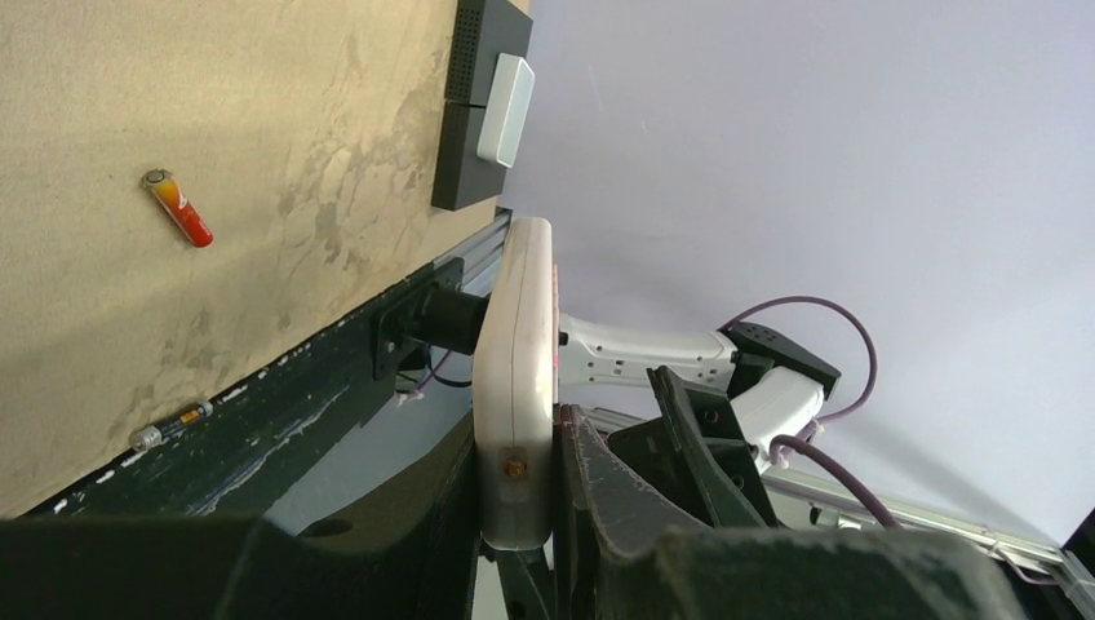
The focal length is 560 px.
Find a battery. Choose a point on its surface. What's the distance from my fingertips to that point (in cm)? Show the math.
Where the fingertips would meet: pixel (526, 406), depth ≈ 14.8 cm
Battery: pixel (158, 181), depth ≈ 23.9 cm
Ahead = object depth - fingertip depth = 23.9 - 14.8 = 9.1 cm
Right of the fingertips ≈ -16.5 cm
Down from the fingertips ≈ -8.2 cm
Total distance = sqrt(ahead^2 + right^2 + down^2) = sqrt(9.1^2 + (-16.5)^2 + (-8.2)^2) = 20.5 cm
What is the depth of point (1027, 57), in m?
0.621
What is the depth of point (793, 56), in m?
0.670
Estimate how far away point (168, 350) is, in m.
0.278
